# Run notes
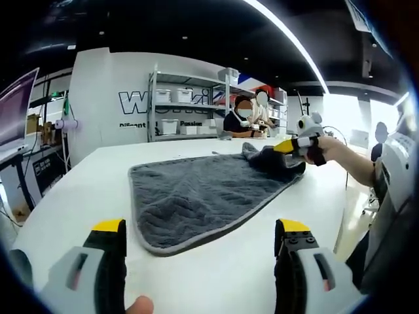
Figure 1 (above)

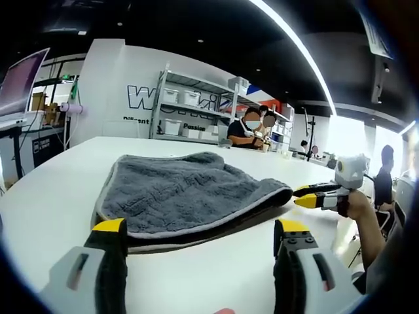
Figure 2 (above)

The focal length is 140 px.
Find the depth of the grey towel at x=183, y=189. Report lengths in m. It's about 0.26 metres away.
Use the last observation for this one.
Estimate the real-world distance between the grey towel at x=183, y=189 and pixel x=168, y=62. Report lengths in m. Around 2.62 metres, point to point.
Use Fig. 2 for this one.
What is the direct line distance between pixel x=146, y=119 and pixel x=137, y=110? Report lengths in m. Around 0.29 metres.
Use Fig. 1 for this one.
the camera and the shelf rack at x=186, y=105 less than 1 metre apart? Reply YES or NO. NO
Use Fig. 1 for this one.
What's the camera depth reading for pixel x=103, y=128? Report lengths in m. It's 2.16 metres away.
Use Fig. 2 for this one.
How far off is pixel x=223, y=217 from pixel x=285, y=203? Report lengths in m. Estimated: 0.18 metres.
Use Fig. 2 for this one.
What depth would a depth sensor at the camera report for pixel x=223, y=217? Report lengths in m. About 0.18 metres.
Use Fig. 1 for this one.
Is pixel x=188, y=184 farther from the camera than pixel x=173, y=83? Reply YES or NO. NO
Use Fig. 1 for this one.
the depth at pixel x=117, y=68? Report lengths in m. 2.02 metres, roughly.
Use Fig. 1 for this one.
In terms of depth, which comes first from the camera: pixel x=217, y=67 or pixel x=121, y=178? It's pixel x=121, y=178.
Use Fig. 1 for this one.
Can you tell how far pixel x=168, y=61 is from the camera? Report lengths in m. About 2.64 metres from the camera.
